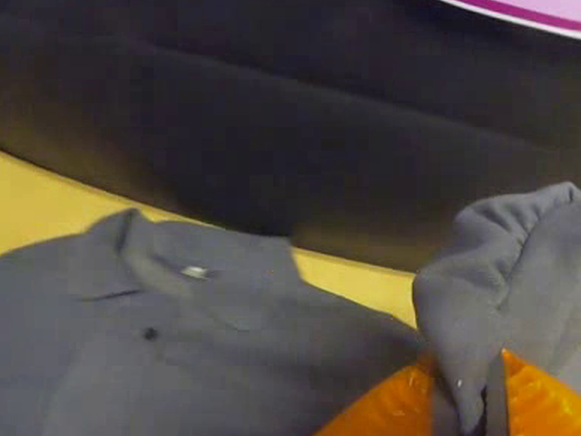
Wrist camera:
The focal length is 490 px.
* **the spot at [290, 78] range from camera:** 40.9 cm
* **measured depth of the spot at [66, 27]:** 45.8 cm
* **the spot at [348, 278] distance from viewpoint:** 65.0 cm
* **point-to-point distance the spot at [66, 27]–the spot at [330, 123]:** 32.8 cm
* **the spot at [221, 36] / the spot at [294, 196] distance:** 23.8 cm
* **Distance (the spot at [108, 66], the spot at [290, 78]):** 22.7 cm
